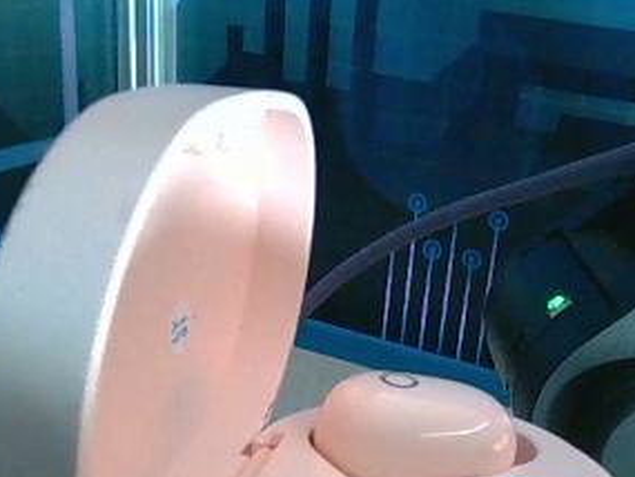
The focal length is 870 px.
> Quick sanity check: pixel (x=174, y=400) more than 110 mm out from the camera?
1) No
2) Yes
1) No
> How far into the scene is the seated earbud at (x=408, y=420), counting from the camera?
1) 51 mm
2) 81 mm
2) 81 mm
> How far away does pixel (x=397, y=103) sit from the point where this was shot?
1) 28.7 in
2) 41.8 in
1) 28.7 in
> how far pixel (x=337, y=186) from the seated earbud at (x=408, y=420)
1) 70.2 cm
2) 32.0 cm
1) 70.2 cm
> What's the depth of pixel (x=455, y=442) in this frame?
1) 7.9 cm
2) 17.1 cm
1) 7.9 cm
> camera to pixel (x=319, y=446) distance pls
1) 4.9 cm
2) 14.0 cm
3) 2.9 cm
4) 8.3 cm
4) 8.3 cm
